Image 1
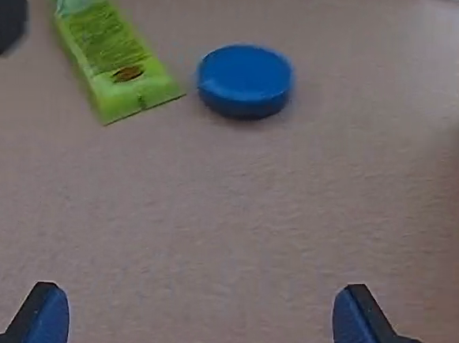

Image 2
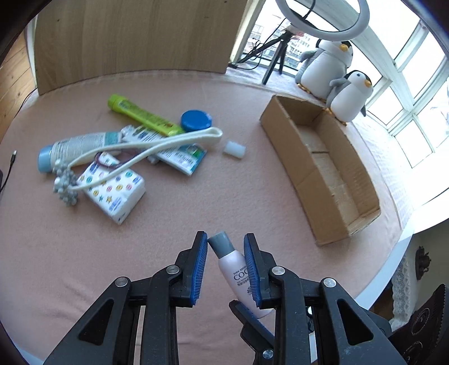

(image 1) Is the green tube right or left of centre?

left

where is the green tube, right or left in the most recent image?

left

